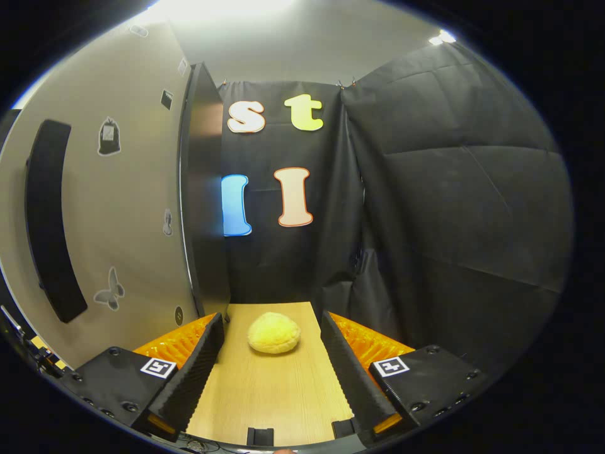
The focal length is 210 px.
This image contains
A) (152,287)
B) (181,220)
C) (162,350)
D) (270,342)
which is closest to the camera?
(162,350)

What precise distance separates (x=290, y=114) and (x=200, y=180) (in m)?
0.69

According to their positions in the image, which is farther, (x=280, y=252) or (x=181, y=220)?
(x=280, y=252)

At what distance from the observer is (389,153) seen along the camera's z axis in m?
0.64

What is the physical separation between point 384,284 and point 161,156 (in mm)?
839

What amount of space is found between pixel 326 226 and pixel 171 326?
740mm

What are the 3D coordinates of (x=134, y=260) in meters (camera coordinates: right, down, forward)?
(-0.193, 0.045, 0.171)

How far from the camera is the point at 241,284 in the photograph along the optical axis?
2.673 feet

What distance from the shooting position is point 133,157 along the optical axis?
165 millimetres

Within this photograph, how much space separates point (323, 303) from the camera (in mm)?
880

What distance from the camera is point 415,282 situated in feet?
1.91

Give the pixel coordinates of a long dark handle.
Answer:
[47, 221]

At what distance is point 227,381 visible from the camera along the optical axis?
0.32 m

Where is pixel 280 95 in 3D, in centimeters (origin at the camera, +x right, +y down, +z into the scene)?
(-8.2, -76.3, 82.0)

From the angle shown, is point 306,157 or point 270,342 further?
point 306,157

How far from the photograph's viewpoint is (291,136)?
833 millimetres

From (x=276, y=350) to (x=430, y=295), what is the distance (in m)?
0.50

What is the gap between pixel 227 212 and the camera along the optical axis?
2.443 feet
